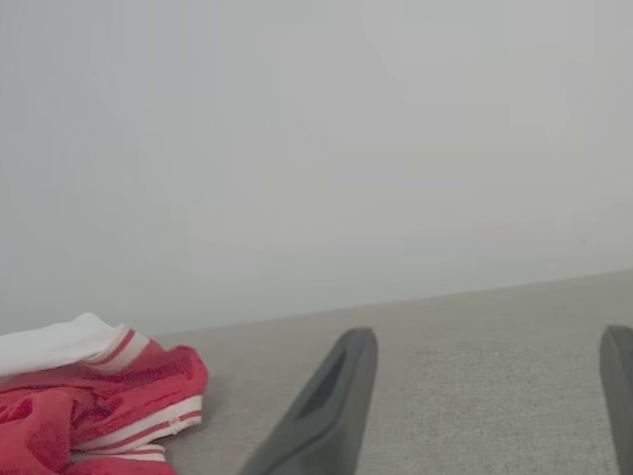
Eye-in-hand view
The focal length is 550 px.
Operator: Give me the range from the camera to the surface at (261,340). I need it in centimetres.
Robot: It's about 46.0 cm away.
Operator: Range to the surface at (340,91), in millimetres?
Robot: I'd estimate 557 mm.
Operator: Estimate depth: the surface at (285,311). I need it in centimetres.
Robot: Roughly 66.7 cm from the viewpoint.
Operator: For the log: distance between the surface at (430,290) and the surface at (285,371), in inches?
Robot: Approximately 10.3 in.
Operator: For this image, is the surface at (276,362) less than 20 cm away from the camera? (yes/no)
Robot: no
